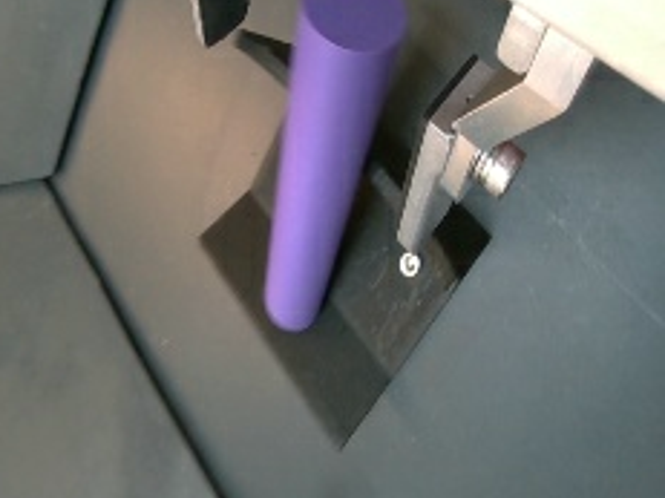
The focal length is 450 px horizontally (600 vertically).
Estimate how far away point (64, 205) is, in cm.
40.3
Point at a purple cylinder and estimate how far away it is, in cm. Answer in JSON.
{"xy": [352, 24], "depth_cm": 13.0}
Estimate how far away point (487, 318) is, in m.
0.221
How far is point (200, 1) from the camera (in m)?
0.154
